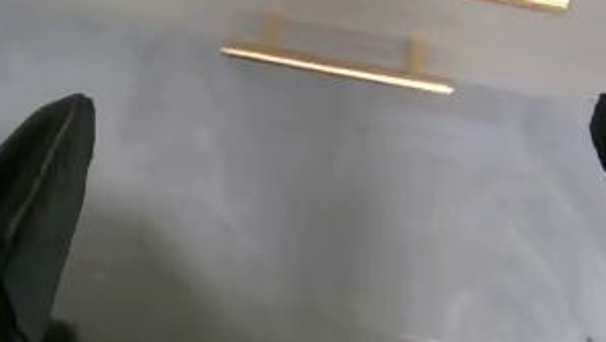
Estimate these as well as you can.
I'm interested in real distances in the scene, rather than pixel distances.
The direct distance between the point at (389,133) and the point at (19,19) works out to 15 inches.
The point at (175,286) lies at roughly 25 inches from the camera.
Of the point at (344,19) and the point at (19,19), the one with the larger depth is the point at (19,19).
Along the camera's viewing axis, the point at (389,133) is 24 inches out.
